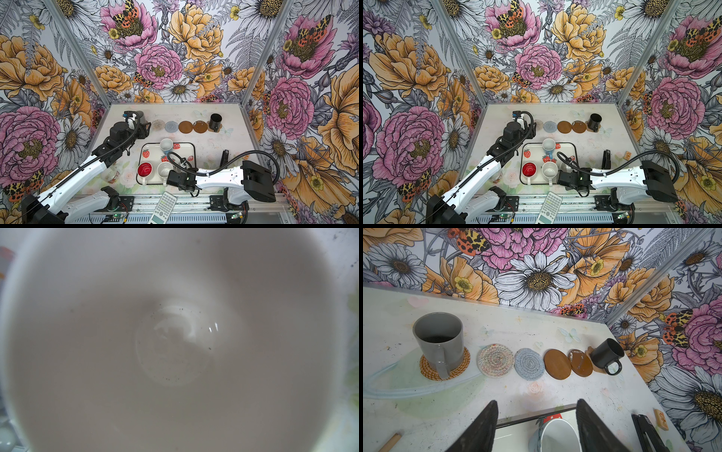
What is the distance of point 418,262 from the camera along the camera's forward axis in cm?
39.3

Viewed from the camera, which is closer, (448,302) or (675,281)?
(448,302)

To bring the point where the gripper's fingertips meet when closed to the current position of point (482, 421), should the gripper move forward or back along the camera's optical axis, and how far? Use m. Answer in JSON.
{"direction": "back", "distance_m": 0.022}

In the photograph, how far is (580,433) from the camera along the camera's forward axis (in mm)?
93

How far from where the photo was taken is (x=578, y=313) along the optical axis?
74.5 cm

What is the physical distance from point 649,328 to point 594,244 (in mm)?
505

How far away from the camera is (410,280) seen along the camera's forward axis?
16.76 inches

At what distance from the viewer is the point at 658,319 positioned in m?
0.63

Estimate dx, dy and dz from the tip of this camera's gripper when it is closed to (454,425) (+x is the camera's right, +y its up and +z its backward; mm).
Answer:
(-175, -127, -171)

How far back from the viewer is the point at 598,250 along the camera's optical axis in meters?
0.49

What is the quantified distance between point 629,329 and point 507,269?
0.74 meters

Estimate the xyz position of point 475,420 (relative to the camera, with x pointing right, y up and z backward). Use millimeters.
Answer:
(-36, -46, -73)

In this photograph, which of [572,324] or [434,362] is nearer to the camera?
[434,362]

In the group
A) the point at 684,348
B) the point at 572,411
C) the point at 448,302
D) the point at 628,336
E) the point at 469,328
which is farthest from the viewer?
the point at 628,336

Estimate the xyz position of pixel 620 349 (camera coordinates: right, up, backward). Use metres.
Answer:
(0.330, -0.052, -0.508)

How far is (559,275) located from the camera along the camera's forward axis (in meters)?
0.53

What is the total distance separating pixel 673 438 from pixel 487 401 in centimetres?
66.6

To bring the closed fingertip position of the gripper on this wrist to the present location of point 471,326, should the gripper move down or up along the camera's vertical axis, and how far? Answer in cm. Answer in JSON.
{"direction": "up", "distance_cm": 8.0}

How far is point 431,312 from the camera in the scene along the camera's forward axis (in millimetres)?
403

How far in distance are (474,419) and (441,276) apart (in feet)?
1.45

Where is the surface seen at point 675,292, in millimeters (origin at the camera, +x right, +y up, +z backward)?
(628, 187, -575)

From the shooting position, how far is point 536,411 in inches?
13.55

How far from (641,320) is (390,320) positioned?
3.392ft

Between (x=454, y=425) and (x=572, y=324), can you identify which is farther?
(x=572, y=324)

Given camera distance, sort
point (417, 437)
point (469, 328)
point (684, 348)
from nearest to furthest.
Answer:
point (417, 437) → point (469, 328) → point (684, 348)

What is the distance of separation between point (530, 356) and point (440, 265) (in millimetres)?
406

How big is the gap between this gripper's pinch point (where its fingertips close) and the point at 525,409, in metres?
0.28
